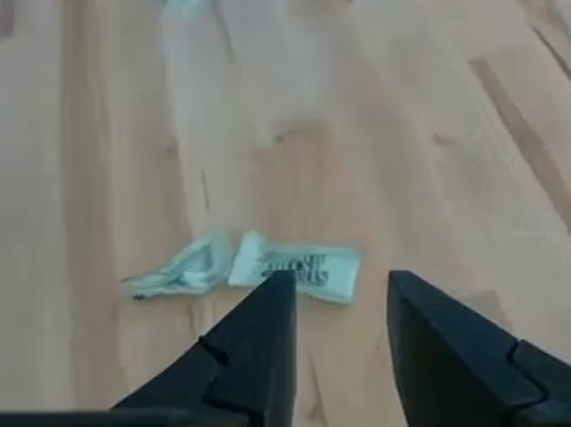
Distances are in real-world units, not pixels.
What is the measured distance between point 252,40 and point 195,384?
33.5 centimetres

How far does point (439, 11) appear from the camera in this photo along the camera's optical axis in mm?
346

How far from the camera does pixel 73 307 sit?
0.30 meters

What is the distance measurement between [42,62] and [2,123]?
2.24 inches

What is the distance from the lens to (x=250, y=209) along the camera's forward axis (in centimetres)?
30.3

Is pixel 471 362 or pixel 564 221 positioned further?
pixel 564 221

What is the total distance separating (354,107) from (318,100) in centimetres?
2.3

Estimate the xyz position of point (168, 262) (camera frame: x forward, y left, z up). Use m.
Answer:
(0.296, 0.061, -0.026)

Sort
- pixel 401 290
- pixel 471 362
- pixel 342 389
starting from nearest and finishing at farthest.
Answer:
1. pixel 471 362
2. pixel 401 290
3. pixel 342 389

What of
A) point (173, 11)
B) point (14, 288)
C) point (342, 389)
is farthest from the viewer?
point (173, 11)

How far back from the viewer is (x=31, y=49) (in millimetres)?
422

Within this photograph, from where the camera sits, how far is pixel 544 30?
1.049ft

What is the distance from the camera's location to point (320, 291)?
26.5 centimetres

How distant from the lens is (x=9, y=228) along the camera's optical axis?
0.34 metres

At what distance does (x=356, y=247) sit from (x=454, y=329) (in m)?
0.20

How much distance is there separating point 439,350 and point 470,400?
0.01 m

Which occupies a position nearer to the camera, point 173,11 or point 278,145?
point 278,145

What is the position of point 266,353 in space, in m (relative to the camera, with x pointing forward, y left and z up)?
(0.072, 0.002, -0.018)

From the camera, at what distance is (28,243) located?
0.33m

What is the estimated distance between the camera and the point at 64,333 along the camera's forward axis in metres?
0.29

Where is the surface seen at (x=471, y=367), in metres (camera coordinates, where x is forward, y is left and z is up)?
(0.069, -0.023, -0.019)

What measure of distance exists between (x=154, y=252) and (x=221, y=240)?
0.125 feet
